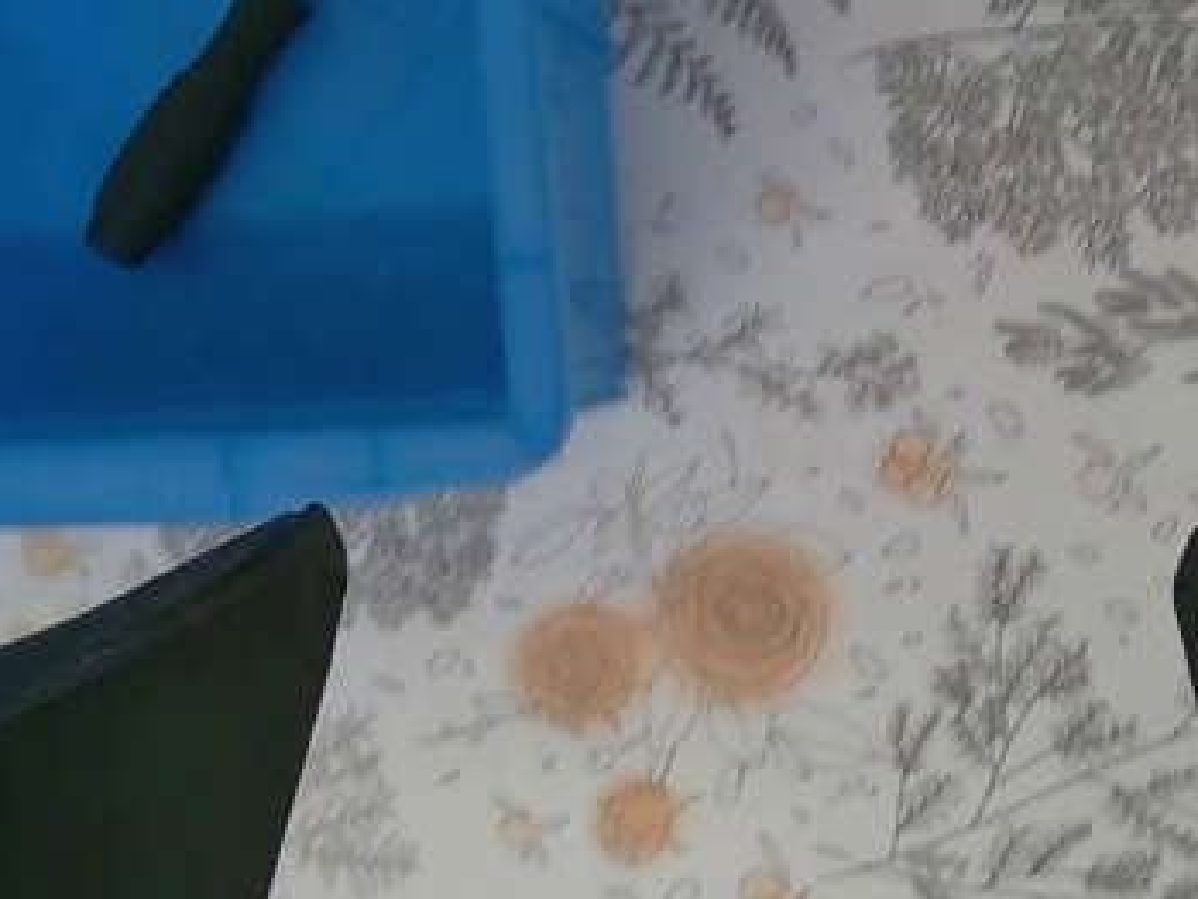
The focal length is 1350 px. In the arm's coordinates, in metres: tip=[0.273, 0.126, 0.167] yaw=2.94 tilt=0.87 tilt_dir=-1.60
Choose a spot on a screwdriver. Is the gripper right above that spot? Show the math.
Screwdriver: at (187, 135)
Spot straight below the gripper: (898, 454)
Offset right in the image ~ -0.159 m
Offset up in the image ~ 0.072 m
Image right, in the arm's axes = (cos(yaw), sin(yaw)) = (cos(2.94), sin(2.94)) = (-0.980, 0.200)
Image up, in the arm's axes = (-sin(yaw), cos(yaw)) = (-0.200, -0.980)
Move = offset right * image right + offset up * image up = -0.159 * (-0.980, 0.200) + 0.072 * (-0.200, -0.980) = (0.141, -0.102) m
Goal = tip + move = (0.273, 0.126) + (0.141, -0.102) = (0.414, 0.024) m
Length of the move = sqrt(0.141**2 + (-0.102)**2) = 0.174 m
Lined up (within 0.02 m)? 0.174 >= 0.02, so no
